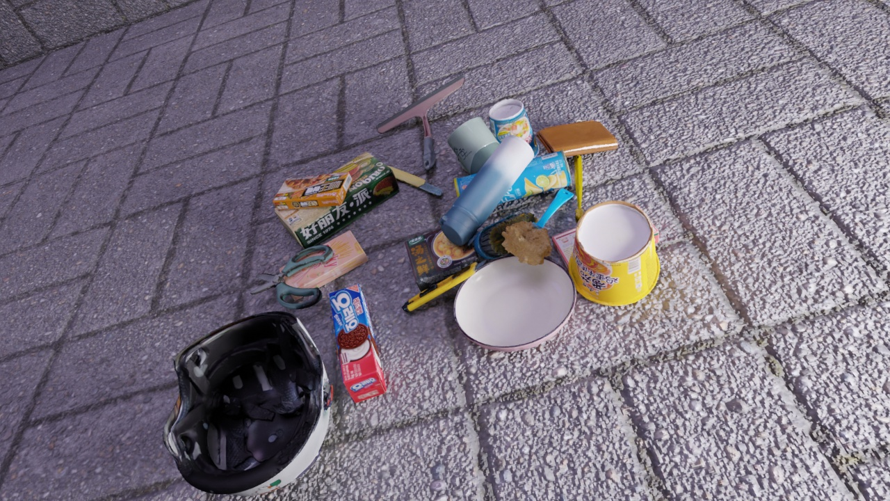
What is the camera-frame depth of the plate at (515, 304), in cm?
99.8
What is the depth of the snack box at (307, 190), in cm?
129.0
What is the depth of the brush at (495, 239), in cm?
109.0
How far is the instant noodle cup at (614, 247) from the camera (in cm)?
95.6
